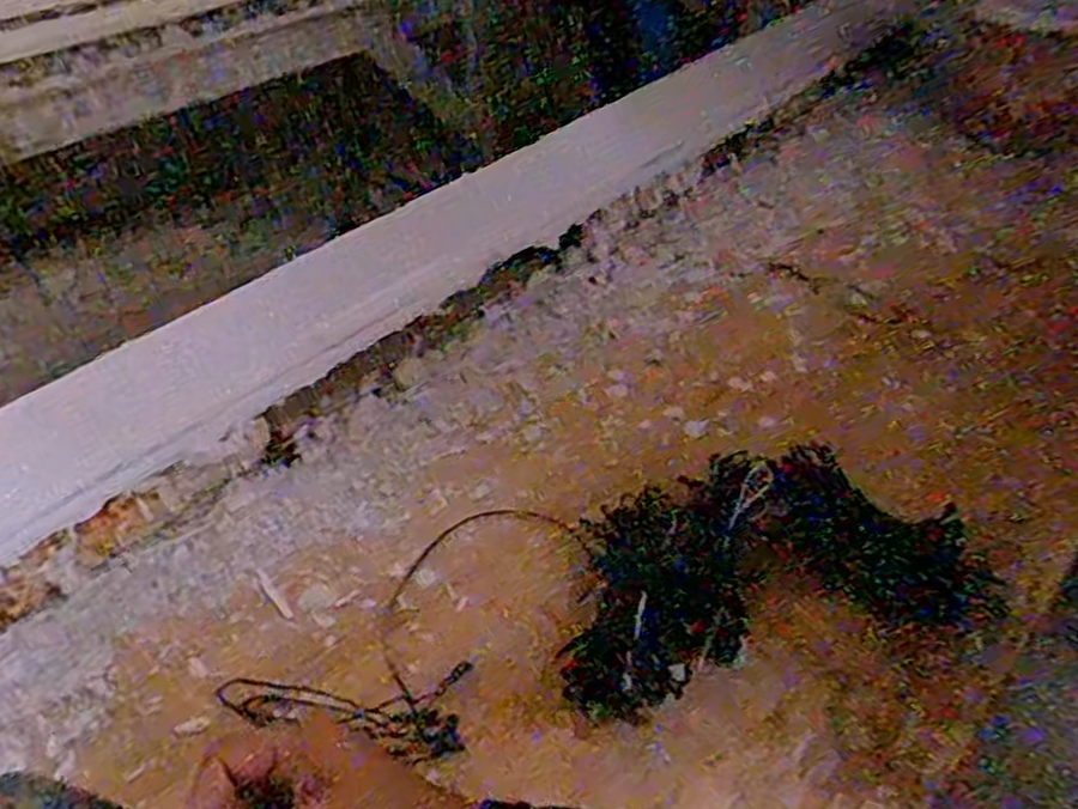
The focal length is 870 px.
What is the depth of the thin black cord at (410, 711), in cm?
51.7
